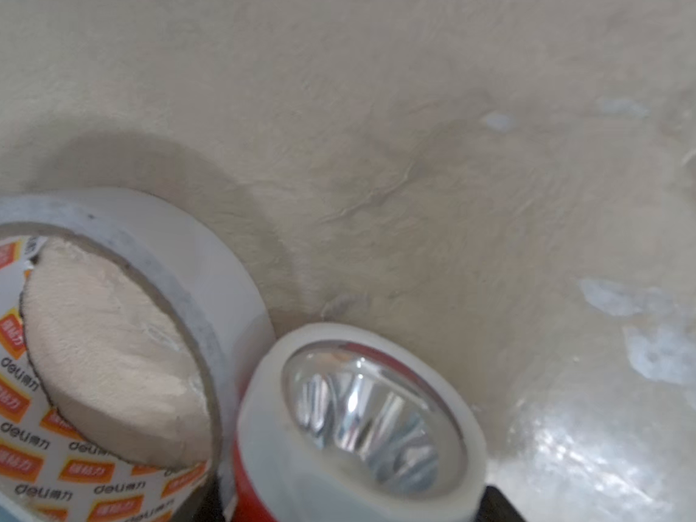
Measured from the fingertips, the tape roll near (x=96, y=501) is 77 mm away.
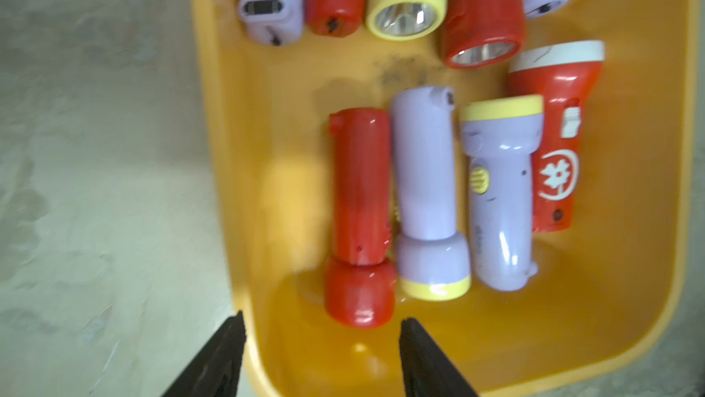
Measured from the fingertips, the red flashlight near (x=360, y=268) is 75 mm away.
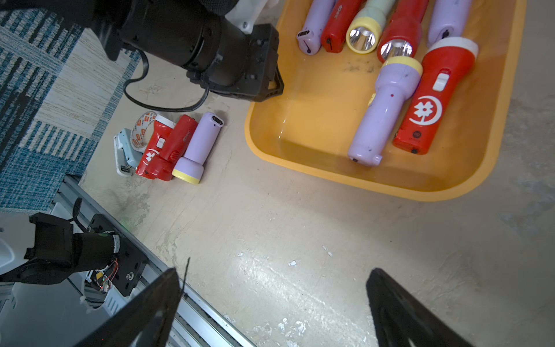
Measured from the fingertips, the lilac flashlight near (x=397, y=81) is 250 mm away.
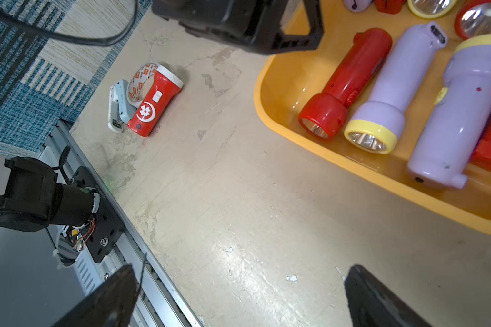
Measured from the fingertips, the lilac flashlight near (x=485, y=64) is 251 mm away.
